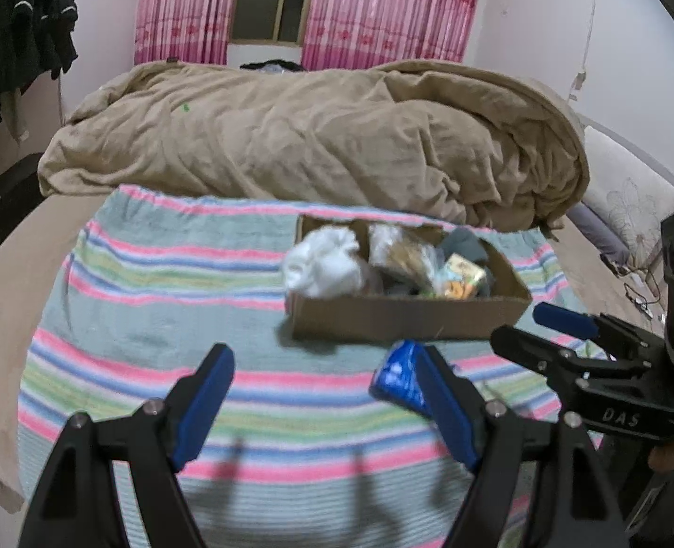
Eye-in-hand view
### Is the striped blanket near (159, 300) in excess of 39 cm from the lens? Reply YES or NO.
NO

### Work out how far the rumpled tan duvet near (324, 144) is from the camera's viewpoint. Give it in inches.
roughly 16.9 in

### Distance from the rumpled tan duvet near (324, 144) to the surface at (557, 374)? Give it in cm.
roughly 43.2 cm

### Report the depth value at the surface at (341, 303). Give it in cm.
roughly 22.7 cm

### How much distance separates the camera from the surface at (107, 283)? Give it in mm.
roughly 254 mm

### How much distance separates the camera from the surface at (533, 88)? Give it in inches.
roughly 13.8 in

